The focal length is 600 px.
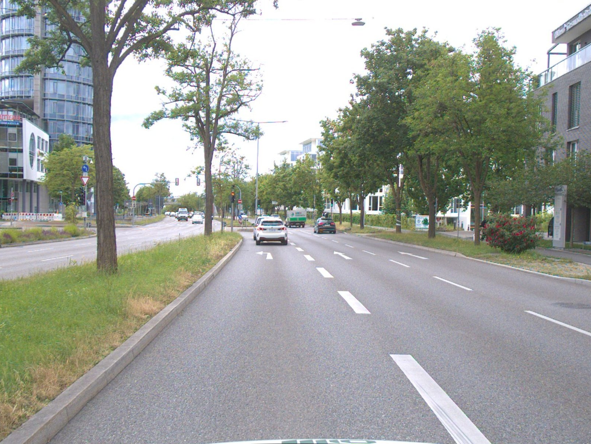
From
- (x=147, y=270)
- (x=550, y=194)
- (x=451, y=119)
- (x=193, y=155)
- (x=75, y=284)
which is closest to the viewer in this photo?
(x=75, y=284)

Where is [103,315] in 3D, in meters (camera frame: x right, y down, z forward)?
(-2.52, 1.16, 7.85)

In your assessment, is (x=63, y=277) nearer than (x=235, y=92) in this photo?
Yes

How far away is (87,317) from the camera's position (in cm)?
763

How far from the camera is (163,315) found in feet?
28.0

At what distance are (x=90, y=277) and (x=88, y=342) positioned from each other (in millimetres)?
5926

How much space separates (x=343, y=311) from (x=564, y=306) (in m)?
4.25

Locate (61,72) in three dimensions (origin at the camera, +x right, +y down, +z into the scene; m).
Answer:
(-6.11, -3.71, 15.58)

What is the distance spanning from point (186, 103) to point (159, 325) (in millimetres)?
27239

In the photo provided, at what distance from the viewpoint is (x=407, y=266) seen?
19247 mm

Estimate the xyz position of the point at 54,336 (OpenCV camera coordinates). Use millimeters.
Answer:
(-2612, 1181, 6477)

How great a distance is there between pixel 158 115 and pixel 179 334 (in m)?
27.8

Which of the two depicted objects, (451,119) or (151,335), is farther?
(451,119)

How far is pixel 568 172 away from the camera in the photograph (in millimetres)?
29390

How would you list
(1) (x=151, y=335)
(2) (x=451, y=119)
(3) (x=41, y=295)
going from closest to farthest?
(1) (x=151, y=335)
(3) (x=41, y=295)
(2) (x=451, y=119)

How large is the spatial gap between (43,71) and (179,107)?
18327 mm

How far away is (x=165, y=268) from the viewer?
1420 cm

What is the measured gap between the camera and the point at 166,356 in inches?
260

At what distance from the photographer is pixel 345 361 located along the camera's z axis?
651cm

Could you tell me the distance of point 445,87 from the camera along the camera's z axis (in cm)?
2486

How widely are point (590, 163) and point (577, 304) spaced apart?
2190 centimetres

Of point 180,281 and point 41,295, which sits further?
point 180,281

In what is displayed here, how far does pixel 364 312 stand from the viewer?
997 cm
